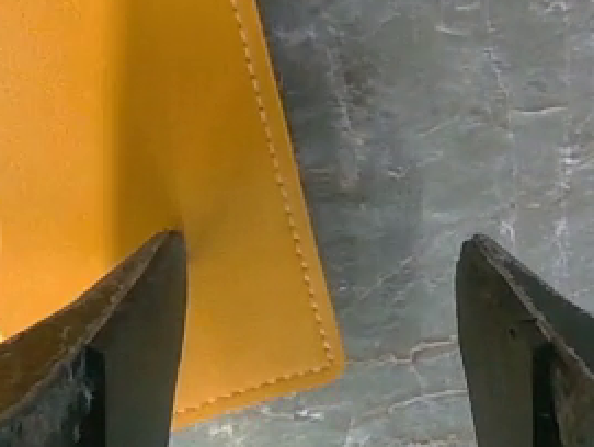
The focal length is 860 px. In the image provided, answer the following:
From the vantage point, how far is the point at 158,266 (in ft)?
0.44

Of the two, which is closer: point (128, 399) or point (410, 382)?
point (128, 399)

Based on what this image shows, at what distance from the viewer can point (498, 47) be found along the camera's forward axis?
16.6cm

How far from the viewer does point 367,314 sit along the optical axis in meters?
0.18

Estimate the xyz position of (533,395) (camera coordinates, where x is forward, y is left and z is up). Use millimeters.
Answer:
(99, -27, -20)

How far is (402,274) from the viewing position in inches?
7.00

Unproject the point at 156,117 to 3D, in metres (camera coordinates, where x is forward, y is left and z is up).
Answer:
(0.157, 0.025, 0.020)

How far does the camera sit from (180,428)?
0.18m

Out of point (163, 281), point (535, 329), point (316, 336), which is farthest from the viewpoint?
point (316, 336)

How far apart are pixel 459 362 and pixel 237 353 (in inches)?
1.90

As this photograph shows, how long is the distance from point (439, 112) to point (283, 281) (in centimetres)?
4.6

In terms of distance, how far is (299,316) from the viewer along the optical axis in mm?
176

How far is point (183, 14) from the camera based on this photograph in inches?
5.98

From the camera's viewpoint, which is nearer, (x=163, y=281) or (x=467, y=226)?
(x=163, y=281)

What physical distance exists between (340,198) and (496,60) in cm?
4.1

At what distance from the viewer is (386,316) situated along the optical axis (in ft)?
0.59

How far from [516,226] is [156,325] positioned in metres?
0.09

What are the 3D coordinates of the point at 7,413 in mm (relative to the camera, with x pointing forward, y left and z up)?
(78, 25, -17)

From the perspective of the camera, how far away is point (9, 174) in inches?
6.16

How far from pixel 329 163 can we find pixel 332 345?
39 mm

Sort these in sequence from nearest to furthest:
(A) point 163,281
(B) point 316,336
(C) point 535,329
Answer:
(C) point 535,329 → (A) point 163,281 → (B) point 316,336

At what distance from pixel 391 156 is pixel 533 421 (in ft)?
0.26
